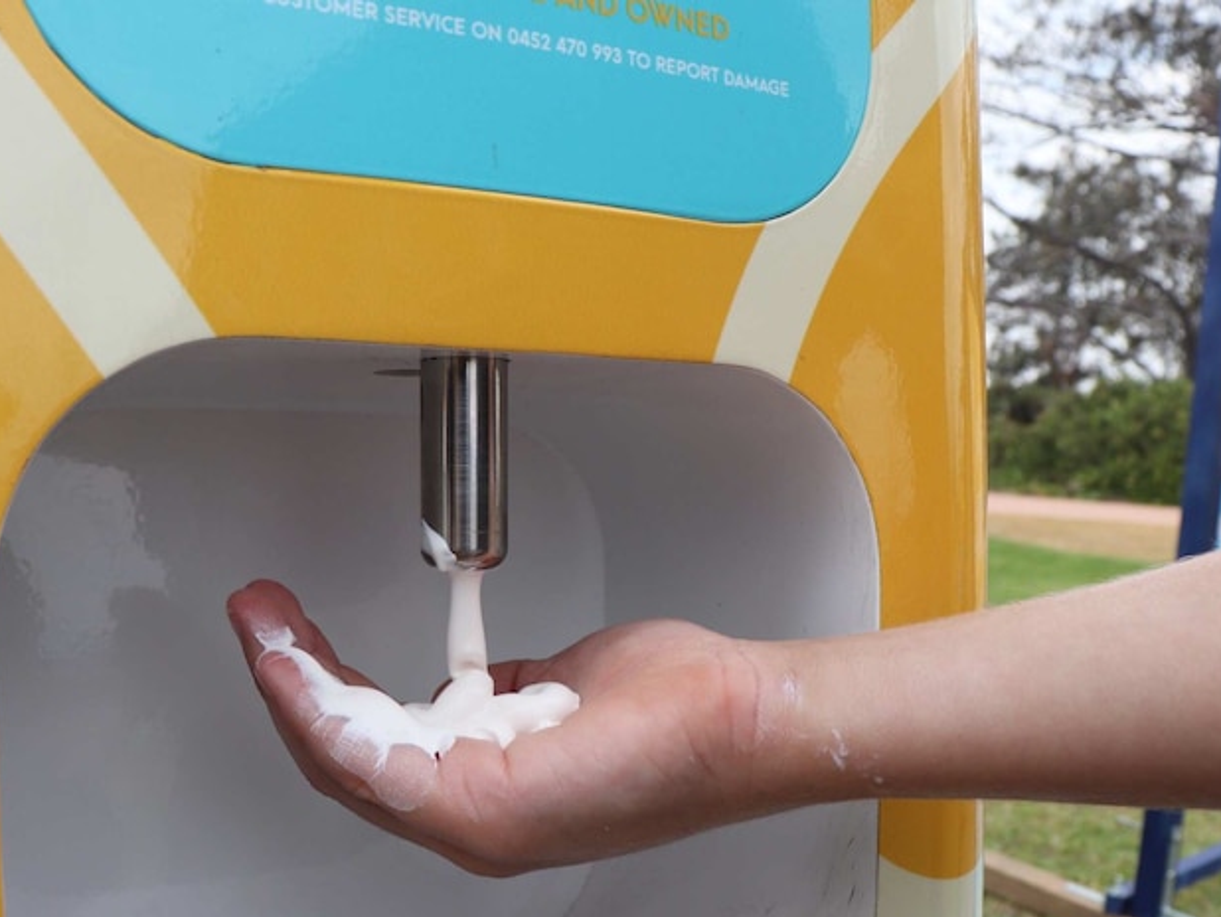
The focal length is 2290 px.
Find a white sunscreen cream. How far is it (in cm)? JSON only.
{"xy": [423, 724], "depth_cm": 74.7}
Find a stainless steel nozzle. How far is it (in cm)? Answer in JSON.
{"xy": [465, 455], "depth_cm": 76.9}
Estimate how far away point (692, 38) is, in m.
0.744
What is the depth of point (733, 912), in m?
0.869
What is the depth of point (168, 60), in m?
0.667
